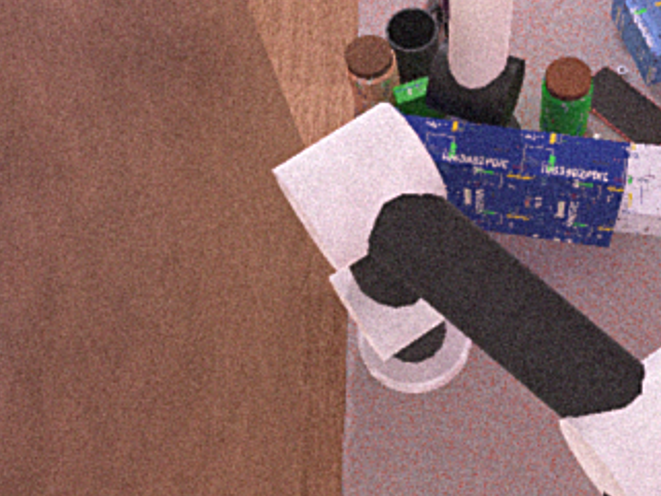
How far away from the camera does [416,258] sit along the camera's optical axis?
0.836m

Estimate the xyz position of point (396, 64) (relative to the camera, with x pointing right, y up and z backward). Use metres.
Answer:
(0.088, 0.245, -1.290)

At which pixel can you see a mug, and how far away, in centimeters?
(414,36), 136.7 centimeters

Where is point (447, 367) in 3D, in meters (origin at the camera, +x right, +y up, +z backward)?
(0.144, -0.147, -1.184)

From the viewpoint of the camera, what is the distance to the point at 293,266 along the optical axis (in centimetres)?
203.8

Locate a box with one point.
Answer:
(528, 180)

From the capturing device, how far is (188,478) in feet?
4.361

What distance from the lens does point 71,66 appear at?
0.997 m

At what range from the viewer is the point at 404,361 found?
119.0 cm

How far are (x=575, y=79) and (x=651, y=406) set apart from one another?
54.2cm

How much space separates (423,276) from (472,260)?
0.046 m

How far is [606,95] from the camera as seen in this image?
1317mm

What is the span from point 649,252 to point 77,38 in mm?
739

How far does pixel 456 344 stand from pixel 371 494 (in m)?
0.208

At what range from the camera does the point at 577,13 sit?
1384 millimetres

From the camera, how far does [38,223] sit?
0.920 meters

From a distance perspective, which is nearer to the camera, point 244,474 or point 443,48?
point 443,48
